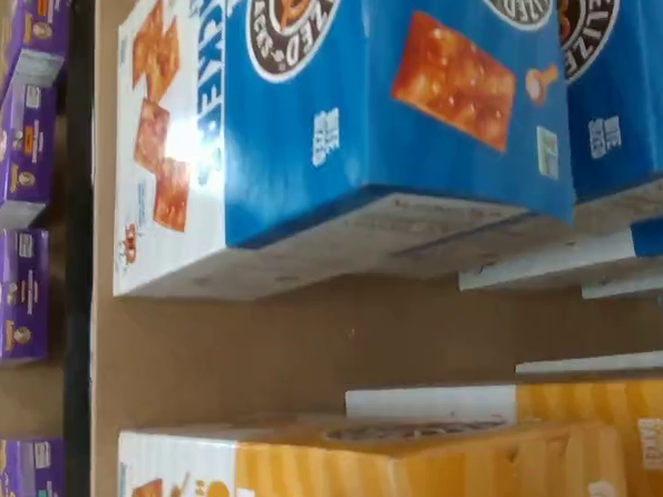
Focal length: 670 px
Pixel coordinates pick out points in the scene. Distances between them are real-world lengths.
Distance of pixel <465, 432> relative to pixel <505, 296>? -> roughly 312 millimeters
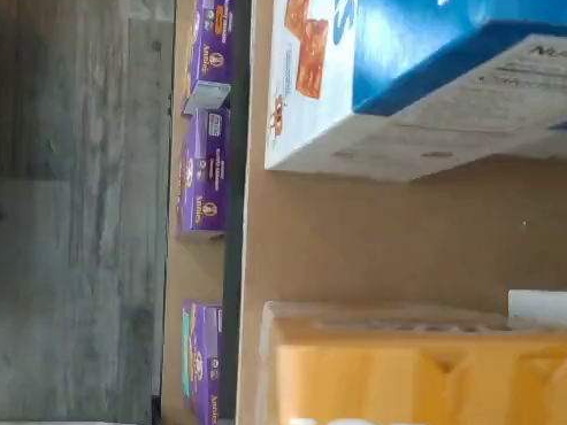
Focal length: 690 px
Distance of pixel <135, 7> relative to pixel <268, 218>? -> roughly 812 millimeters
